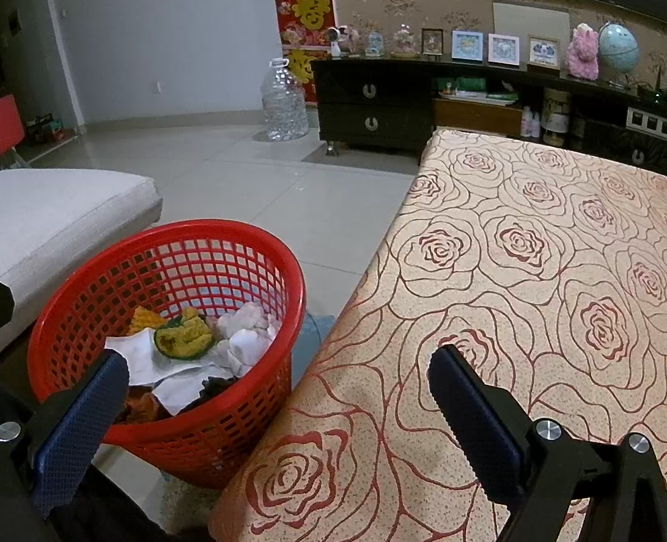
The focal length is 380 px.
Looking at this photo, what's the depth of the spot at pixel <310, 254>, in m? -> Its depth is about 1.085 metres.
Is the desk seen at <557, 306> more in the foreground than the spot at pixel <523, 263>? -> Yes
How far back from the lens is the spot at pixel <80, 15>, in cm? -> Maybe 204.5 centimetres.
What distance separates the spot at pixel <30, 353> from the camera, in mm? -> 197 millimetres or so.
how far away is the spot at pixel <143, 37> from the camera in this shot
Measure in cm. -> Estimated at 202.6 centimetres.
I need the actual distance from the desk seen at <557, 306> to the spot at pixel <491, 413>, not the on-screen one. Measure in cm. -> About 27.6 centimetres.
